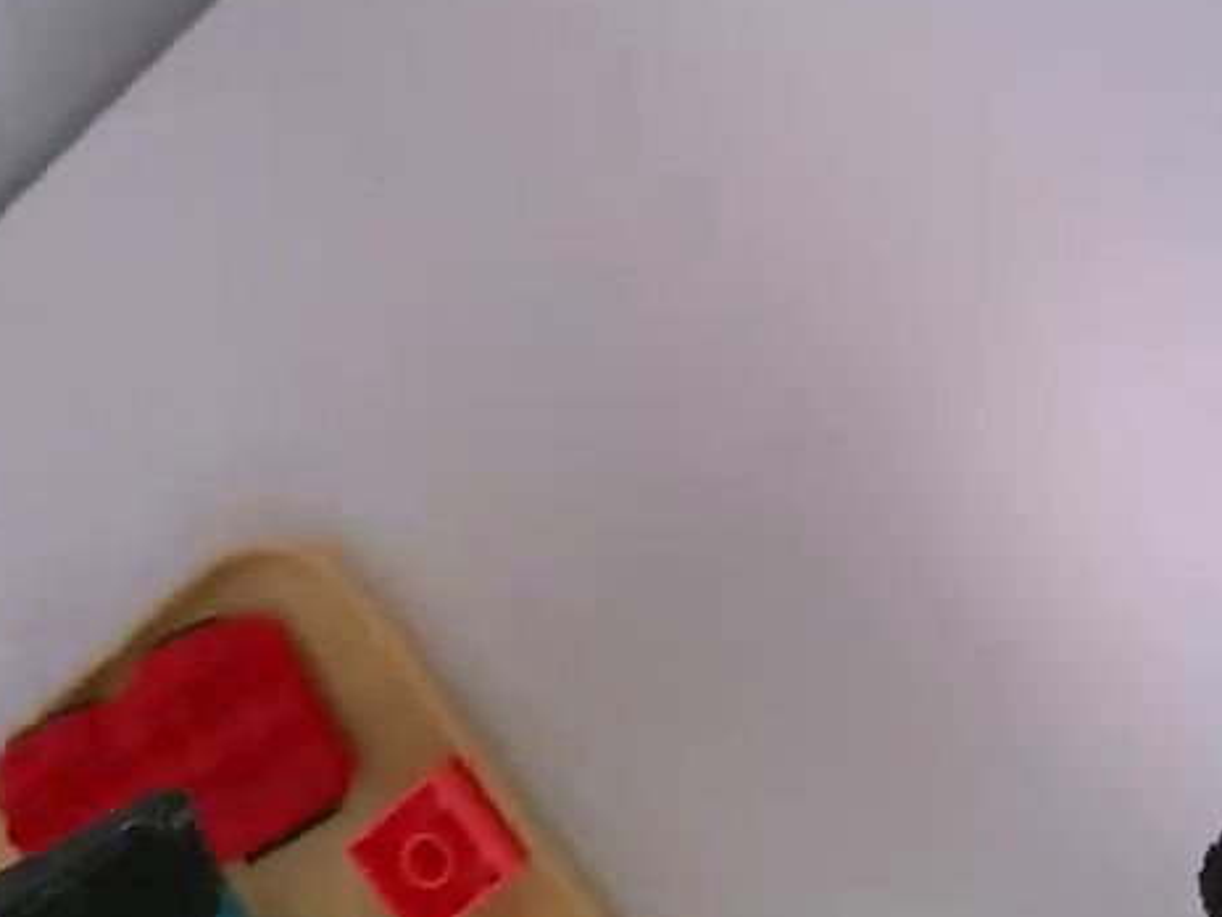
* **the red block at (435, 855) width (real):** 36 millimetres
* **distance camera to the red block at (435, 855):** 256 millimetres
